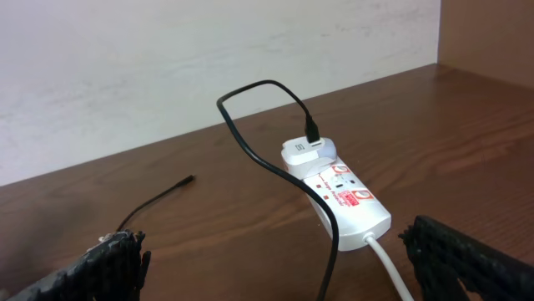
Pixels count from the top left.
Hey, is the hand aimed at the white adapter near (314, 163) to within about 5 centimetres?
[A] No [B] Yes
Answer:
A
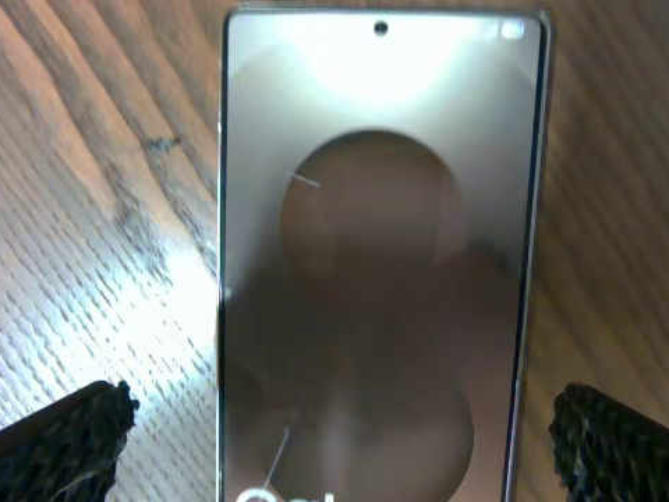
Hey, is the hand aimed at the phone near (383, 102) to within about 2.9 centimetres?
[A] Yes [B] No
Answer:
B
